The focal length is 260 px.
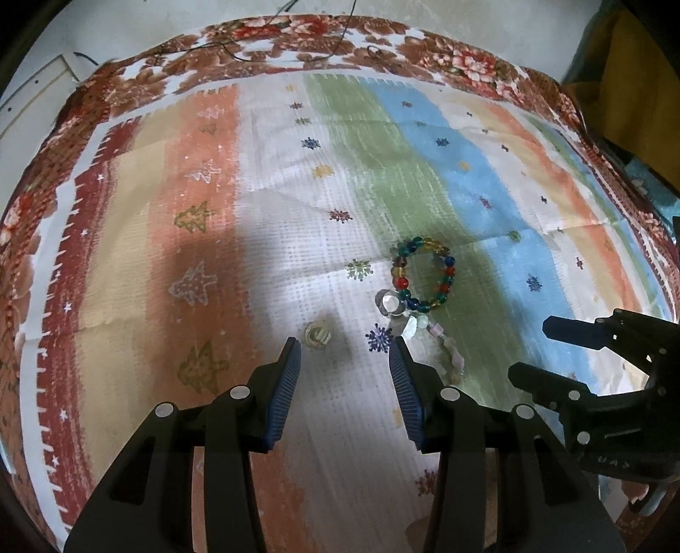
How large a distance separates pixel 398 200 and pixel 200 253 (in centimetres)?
19.4

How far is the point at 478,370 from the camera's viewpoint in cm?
18.5

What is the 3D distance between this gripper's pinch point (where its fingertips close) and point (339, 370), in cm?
5.0

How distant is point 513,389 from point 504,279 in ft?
0.357

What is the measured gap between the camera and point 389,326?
192 millimetres

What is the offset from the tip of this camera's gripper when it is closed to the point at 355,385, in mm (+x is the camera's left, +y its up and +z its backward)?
(-8, -37, -38)

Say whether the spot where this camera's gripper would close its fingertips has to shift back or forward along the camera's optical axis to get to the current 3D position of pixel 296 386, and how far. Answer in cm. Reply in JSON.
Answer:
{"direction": "forward", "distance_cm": 3.2}

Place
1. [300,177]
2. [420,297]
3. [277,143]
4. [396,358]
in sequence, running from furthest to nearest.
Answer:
[277,143], [300,177], [420,297], [396,358]

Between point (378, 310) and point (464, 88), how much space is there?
0.671m

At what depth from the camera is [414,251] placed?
0.218 meters

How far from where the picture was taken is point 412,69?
48.2 cm

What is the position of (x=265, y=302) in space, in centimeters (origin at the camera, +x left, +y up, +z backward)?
(5.8, -1.6, -18.6)

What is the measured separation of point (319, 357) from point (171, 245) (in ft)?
0.529

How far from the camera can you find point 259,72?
367 millimetres

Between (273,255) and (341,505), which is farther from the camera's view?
(273,255)

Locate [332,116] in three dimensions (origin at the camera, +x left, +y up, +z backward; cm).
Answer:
(1.6, 22.9, -31.2)

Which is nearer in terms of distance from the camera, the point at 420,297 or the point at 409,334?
the point at 409,334

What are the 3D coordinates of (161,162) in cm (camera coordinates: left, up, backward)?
(22.1, 14.3, -23.4)

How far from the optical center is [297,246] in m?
0.210

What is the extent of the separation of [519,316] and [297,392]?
213mm

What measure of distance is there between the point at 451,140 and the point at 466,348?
1.011 ft

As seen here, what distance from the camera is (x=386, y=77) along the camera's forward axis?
0.419 m

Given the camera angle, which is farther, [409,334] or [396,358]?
[409,334]

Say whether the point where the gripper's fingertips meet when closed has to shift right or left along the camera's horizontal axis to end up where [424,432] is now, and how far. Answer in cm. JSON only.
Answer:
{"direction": "right", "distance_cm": 2.4}

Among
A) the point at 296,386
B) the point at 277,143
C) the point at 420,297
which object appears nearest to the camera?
the point at 296,386

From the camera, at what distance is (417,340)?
19.0 centimetres

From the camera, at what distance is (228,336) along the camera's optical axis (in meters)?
0.170
